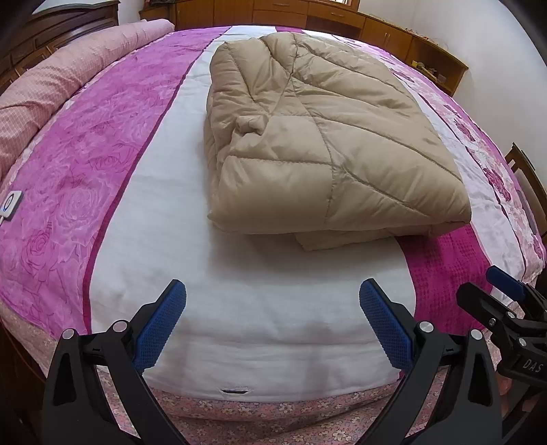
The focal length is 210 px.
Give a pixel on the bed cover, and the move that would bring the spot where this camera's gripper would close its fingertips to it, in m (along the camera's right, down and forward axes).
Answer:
[102, 170], offset (-0.221, -0.105, 0.074)

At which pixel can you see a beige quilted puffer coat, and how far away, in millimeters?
[317, 136], 121 millimeters

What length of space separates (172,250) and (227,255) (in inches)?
1.92

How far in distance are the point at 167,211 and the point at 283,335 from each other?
5.88 inches

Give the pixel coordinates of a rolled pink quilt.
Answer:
(51,81)

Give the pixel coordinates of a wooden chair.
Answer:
(529,176)

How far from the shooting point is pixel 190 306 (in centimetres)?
14.4

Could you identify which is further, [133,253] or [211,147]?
[211,147]

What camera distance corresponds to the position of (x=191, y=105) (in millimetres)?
296

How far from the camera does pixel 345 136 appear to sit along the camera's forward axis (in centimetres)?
12.2

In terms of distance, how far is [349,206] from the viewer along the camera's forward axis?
4.66 inches

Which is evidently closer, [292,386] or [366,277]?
[292,386]

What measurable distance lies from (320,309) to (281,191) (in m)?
0.096

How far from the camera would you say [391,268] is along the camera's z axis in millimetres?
163

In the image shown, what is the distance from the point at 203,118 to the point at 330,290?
28.1cm

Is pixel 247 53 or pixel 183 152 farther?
pixel 183 152

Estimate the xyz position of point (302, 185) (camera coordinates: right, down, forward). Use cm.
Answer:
(1.7, -2.1, 11.4)

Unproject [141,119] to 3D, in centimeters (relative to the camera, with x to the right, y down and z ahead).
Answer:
(-21.8, -17.5, 27.3)

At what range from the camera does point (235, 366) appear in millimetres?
129

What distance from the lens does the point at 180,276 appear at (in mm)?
154

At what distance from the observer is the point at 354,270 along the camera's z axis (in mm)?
164
